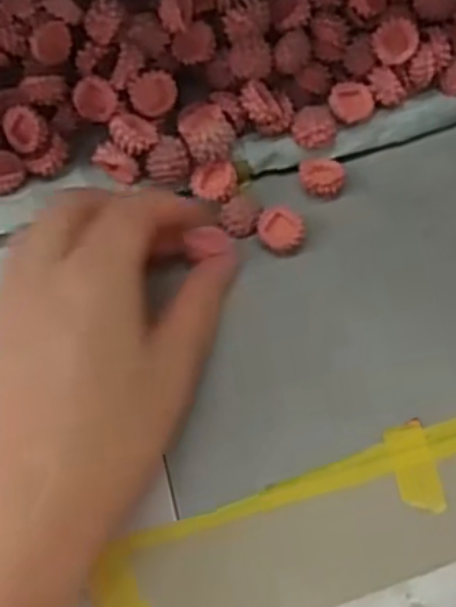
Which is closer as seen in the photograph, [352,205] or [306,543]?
[306,543]

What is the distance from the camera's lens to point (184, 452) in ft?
1.02

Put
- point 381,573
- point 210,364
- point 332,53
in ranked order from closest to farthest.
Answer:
1. point 381,573
2. point 210,364
3. point 332,53

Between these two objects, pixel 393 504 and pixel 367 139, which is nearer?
pixel 393 504

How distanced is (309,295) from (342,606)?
12.7 cm

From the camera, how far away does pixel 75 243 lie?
0.30 meters

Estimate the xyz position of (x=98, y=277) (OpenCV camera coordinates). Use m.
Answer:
(-0.044, -0.009, 0.287)

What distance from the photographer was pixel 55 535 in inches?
9.85

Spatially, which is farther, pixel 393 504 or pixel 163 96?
pixel 163 96

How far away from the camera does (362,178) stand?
363 millimetres

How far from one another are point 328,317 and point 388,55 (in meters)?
0.12

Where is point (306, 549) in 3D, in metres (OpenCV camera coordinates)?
(0.027, 0.084, 0.280)

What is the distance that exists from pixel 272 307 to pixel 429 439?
8.5cm

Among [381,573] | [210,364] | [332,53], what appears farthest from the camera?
[332,53]

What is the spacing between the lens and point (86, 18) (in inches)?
13.94

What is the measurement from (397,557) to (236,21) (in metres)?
0.23

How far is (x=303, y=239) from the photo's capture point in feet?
1.14

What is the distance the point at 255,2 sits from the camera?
1.156 feet

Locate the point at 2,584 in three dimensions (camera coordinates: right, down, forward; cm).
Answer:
(-6.3, 7.9, 23.6)

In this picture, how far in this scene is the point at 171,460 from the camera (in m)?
0.31

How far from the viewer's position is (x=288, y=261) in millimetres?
347

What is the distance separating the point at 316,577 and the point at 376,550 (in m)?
0.02

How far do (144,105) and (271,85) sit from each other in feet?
0.19
